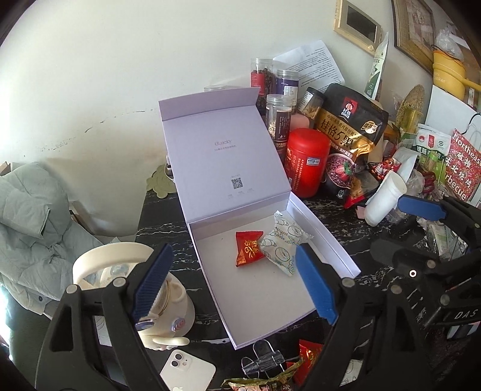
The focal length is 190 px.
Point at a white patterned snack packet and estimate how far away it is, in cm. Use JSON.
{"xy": [281, 245], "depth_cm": 29.8}
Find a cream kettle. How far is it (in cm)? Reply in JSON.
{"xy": [175, 304], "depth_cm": 16.8}
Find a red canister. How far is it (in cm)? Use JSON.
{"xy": [307, 161], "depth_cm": 37.7}
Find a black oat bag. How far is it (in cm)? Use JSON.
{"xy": [350, 132], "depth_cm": 35.1}
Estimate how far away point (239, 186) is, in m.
0.357
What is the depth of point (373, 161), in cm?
41.8
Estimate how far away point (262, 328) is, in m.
0.226
